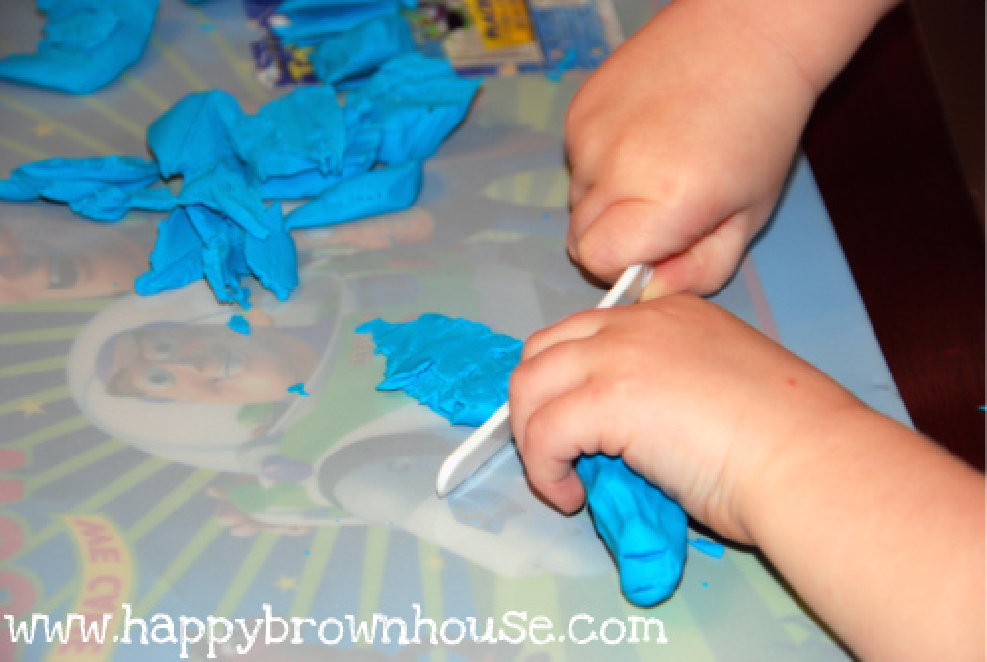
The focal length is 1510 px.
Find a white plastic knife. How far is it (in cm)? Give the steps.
Pixel: (502, 415)
Opposite edges: (437, 491), (648, 265)
Apparent size = sqrt((648 - 437)**2 + (491 - 265)**2) = 309 px
Actual size ~ 8.3 cm
Depth = focal length * actual size / apparent size = 1510 * 8.3 / 309 = 40.6 cm
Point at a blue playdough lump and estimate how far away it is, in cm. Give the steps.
Pixel: (480, 390)
Opposite edges: (370, 323), (682, 572)
Apparent size = sqrt((682 - 370)**2 + (572 - 323)**2) = 399 px
Actual size ~ 11.2 cm
Depth = focal length * actual size / apparent size = 1510 * 11.2 / 399 = 42.4 cm
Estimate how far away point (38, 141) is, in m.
0.491
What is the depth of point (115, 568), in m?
0.392
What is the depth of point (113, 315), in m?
0.445
